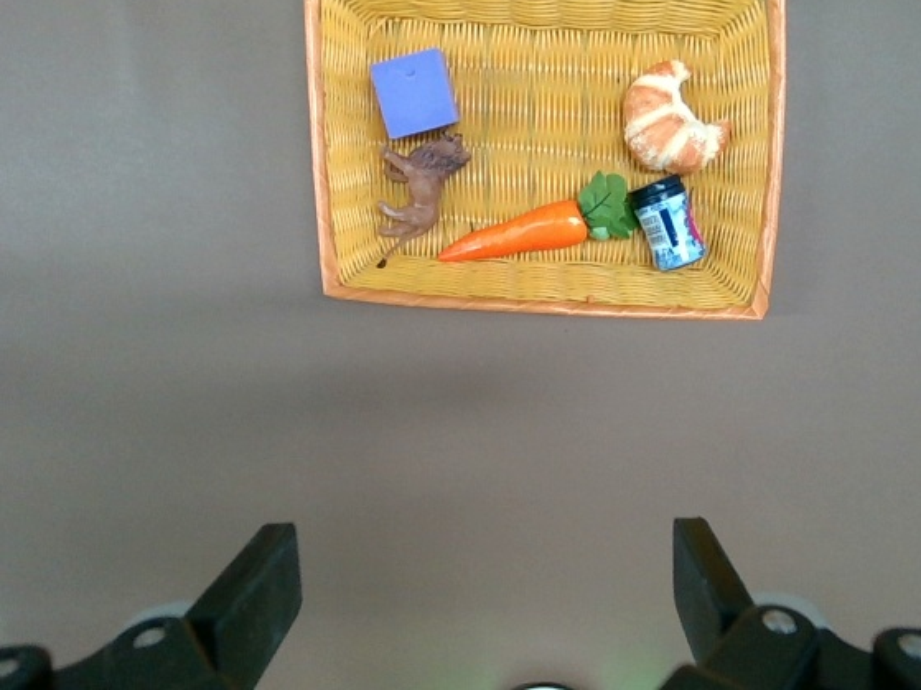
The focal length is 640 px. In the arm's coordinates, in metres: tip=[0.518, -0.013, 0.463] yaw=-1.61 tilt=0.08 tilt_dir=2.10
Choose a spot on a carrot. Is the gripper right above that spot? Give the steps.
Carrot: pixel (562, 224)
Going straight down, the gripper lands at: (546, 289)
Gap right in the image ~ 0.014 m
Gap up in the image ~ 0.059 m
Image right, in the arm's axes = (cos(yaw), sin(yaw)) = (cos(-1.61), sin(-1.61)) = (-0.039, -0.999)
Image up, in the arm's axes = (-sin(yaw), cos(yaw)) = (0.999, -0.039)
Move = gap right * image right + gap up * image up = 0.014 * (-0.039, -0.999) + 0.059 * (0.999, -0.039) = (0.058, -0.016) m
Goal = tip + move = (0.518, -0.013) + (0.058, -0.016) = (0.576, -0.029) m
Distance to move = sqrt(0.058**2 + (-0.016)**2) = 0.060 m
Lined up (within 0.02 m)? 0.060 >= 0.02, so no
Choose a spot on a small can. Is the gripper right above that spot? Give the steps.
Small can: pixel (661, 205)
Going straight down, the gripper lands at: (546, 289)
Gap right in the image ~ 0.100 m
Gap up in the image ~ 0.075 m
Image right, in the arm's axes = (cos(yaw), sin(yaw)) = (cos(-1.61), sin(-1.61)) = (-0.039, -0.999)
Image up, in the arm's axes = (-sin(yaw), cos(yaw)) = (0.999, -0.039)
Move = gap right * image right + gap up * image up = 0.100 * (-0.039, -0.999) + 0.075 * (0.999, -0.039) = (0.071, -0.103) m
Goal = tip + move = (0.518, -0.013) + (0.071, -0.103) = (0.589, -0.116) m
Distance to move = sqrt(0.071**2 + (-0.103)**2) = 0.125 m
Lined up (within 0.02 m)? 0.125 >= 0.02, so no
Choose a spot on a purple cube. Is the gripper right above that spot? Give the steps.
Purple cube: pixel (412, 84)
Going straight down, the gripper lands at: (546, 289)
Gap right in the image ~ -0.110 m
Gap up in the image ~ 0.177 m
Image right, in the arm's axes = (cos(yaw), sin(yaw)) = (cos(-1.61), sin(-1.61)) = (-0.039, -0.999)
Image up, in the arm's axes = (-sin(yaw), cos(yaw)) = (0.999, -0.039)
Move = gap right * image right + gap up * image up = -0.110 * (-0.039, -0.999) + 0.177 * (0.999, -0.039) = (0.181, 0.103) m
Goal = tip + move = (0.518, -0.013) + (0.181, 0.103) = (0.699, 0.090) m
Distance to move = sqrt(0.181**2 + 0.103**2) = 0.208 m
Lined up (within 0.02 m)? 0.208 >= 0.02, so no
